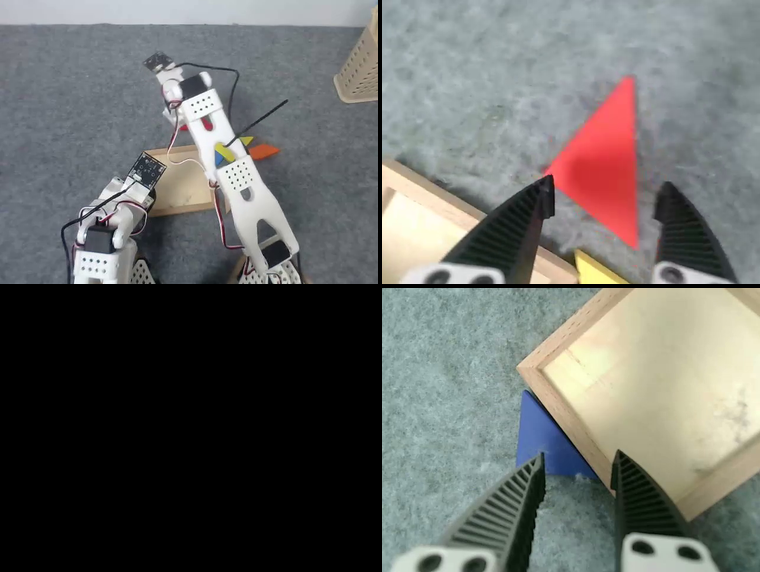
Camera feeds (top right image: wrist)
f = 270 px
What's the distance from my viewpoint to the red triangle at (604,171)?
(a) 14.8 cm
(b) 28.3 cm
(a)

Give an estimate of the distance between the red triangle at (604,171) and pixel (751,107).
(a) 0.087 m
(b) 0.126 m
(a)

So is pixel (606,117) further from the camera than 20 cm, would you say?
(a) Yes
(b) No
(b)

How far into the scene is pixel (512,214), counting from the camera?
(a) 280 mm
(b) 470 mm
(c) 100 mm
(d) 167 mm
(c)

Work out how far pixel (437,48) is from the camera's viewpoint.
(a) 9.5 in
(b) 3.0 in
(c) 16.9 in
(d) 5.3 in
(d)

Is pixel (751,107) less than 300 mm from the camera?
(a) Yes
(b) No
(a)

